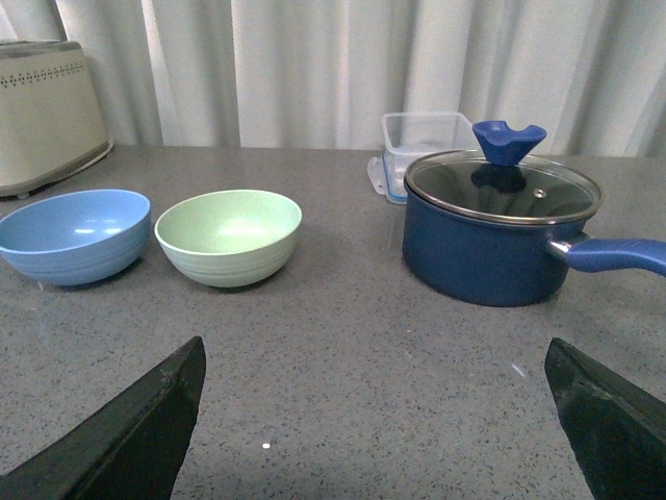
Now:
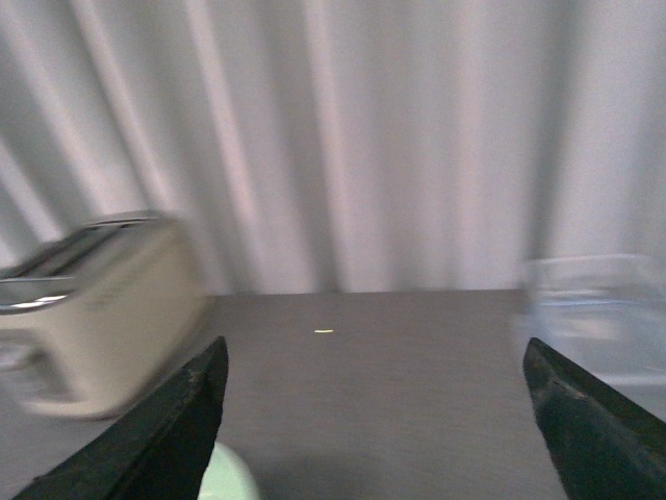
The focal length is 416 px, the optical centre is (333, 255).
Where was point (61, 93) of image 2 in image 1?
out of view
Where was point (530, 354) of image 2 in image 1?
on the gripper
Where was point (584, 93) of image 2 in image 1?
out of view
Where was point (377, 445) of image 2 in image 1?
hidden
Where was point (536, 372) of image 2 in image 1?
on the gripper
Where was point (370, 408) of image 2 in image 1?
hidden
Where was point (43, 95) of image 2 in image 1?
out of view
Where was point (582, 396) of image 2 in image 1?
on the gripper
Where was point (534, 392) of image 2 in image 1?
on the gripper
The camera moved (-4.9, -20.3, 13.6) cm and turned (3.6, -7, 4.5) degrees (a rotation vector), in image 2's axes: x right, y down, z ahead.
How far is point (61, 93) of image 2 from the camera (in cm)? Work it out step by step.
In image 1: out of view, so can't triangulate
Depth ≈ 55.2 cm
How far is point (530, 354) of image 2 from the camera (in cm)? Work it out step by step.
In image 1: it moves with the camera, so can't triangulate
Depth ≈ 9.7 cm
